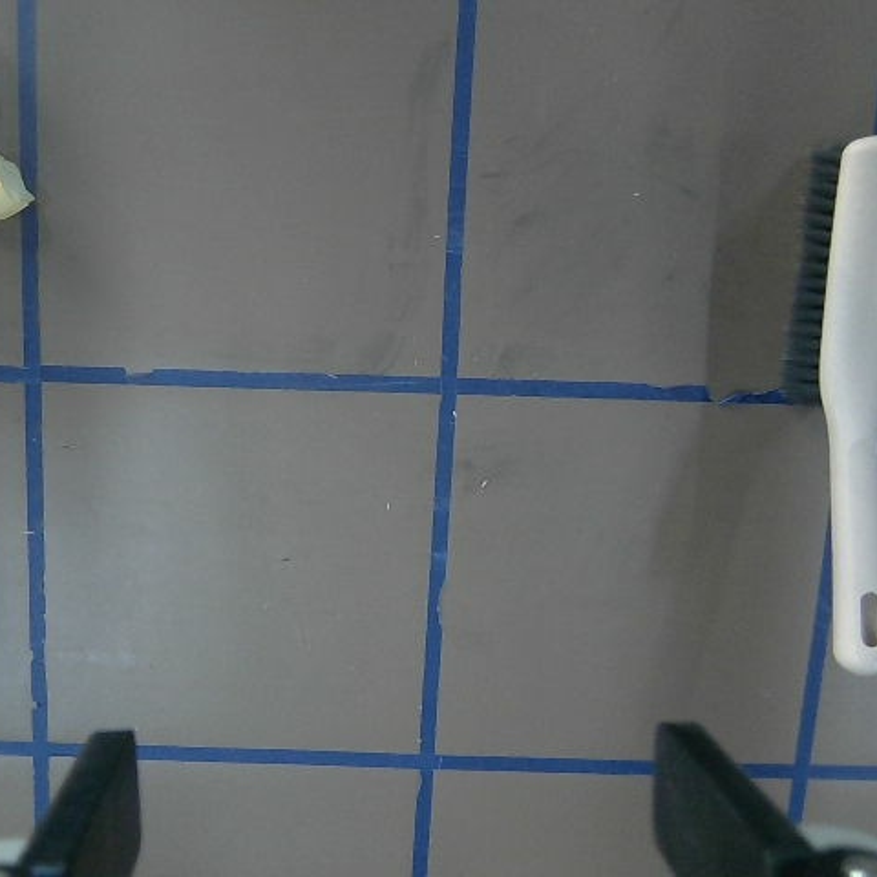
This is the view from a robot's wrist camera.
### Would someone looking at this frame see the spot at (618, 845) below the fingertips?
Yes

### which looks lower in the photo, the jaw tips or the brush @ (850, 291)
The jaw tips

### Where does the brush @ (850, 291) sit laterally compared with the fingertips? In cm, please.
Right: 25.3 cm

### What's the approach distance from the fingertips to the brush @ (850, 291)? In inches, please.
11.3 in

